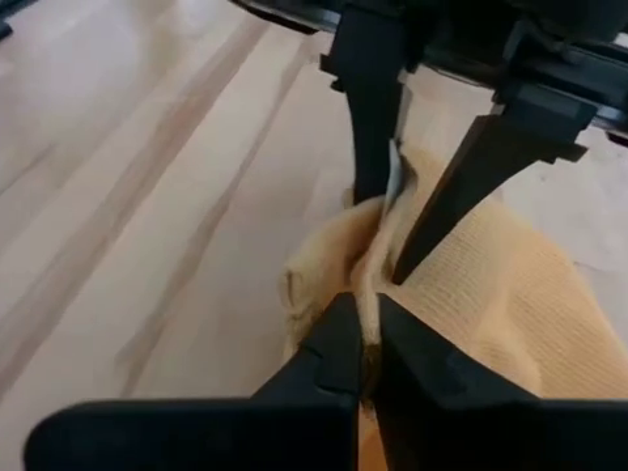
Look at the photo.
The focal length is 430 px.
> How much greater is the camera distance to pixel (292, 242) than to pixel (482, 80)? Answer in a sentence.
The depth gap between pixel (482, 80) and the farther pixel (292, 242) is 11.6 cm.
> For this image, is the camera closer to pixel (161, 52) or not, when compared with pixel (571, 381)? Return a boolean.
False
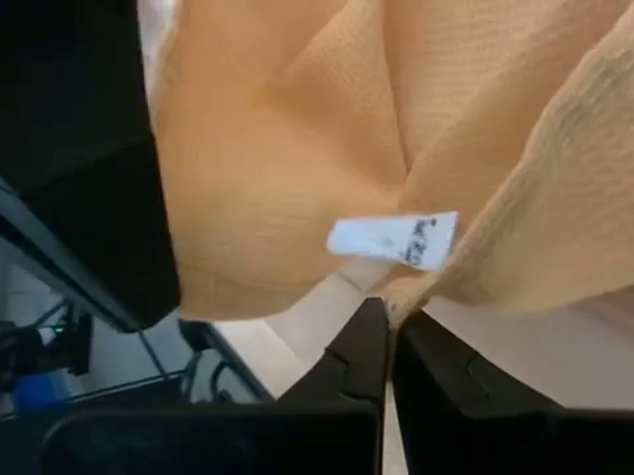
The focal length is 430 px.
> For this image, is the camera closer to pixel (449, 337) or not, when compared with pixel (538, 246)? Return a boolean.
True
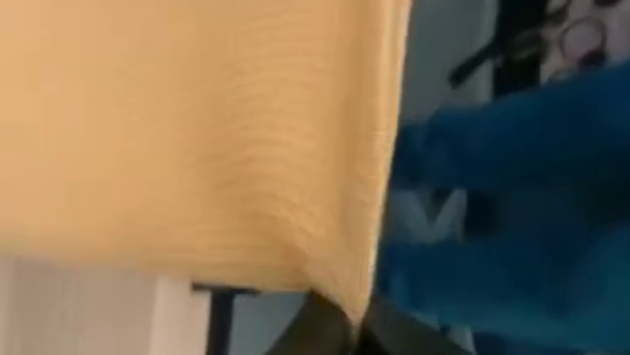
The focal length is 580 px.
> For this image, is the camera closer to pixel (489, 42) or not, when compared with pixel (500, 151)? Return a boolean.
False
